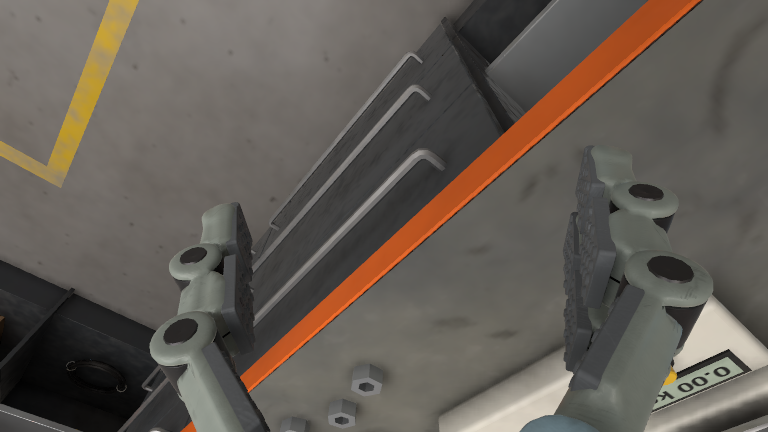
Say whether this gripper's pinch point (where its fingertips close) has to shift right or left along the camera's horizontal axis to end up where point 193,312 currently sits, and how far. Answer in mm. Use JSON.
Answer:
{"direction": "left", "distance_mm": 56}

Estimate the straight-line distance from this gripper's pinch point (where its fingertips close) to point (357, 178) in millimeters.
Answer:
599

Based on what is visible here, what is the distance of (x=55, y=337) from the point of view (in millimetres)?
1665

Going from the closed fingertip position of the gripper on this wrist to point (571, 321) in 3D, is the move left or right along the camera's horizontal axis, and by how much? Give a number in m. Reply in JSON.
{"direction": "right", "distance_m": 0.044}

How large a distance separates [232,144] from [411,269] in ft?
3.567

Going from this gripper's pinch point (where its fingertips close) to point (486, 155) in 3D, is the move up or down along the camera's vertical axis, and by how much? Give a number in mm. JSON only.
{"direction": "up", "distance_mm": 46}

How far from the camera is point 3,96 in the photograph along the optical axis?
1.191m

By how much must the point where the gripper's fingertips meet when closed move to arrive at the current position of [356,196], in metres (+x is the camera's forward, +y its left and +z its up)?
(0.529, 0.054, 0.032)

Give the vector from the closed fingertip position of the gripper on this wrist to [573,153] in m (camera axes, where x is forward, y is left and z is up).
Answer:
(0.125, -0.122, 0.041)

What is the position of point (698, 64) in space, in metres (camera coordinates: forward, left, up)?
(0.236, -0.187, 0.090)

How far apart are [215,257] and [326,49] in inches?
42.66

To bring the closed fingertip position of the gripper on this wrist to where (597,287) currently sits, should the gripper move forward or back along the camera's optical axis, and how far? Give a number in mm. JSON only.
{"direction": "back", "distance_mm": 53}

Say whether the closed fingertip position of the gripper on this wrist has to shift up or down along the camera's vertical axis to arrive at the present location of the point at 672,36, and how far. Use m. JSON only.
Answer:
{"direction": "up", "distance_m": 0.102}

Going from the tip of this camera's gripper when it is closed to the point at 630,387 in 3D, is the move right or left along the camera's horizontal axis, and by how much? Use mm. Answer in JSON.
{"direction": "right", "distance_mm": 32}

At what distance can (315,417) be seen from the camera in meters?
0.474

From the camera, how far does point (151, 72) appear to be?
1.138m

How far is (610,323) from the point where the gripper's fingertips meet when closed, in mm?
84

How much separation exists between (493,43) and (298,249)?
678 mm

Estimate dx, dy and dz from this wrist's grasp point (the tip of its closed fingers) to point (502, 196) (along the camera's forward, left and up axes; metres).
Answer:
(0.146, -0.080, 0.013)

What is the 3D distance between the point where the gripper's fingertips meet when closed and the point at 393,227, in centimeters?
32.6
